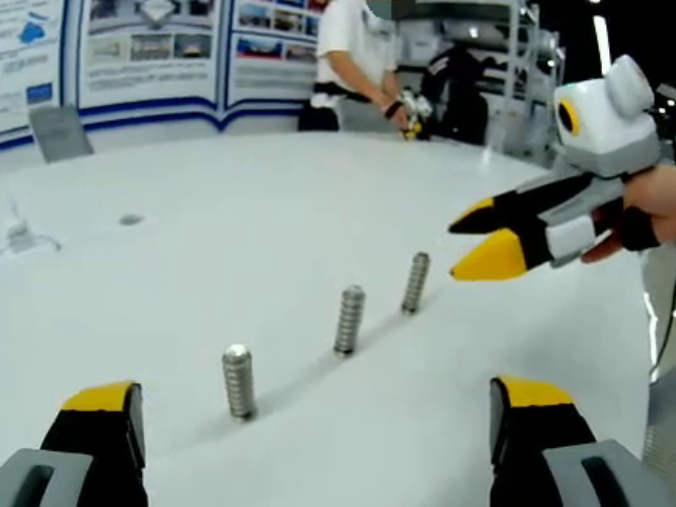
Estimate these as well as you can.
As for the surface at (x=463, y=333) and the surface at (x=177, y=427), the farther away is the surface at (x=463, y=333).
From the lens, the surface at (x=146, y=237) is about 35.9 cm away.
The surface at (x=273, y=450) has a depth from the camera of 16.2 cm.
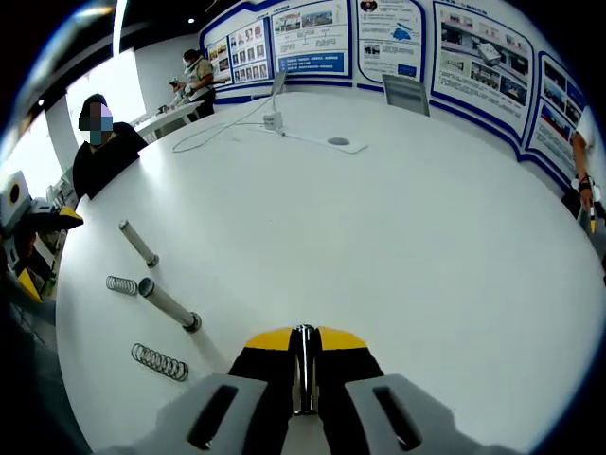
As for the surface at (x=245, y=83) and the surface at (x=182, y=108), the farther away is the surface at (x=245, y=83).
From the lens, the surface at (x=407, y=96) is about 95.5 cm away.
The surface at (x=203, y=345) has a depth from the camera of 11.2 cm.
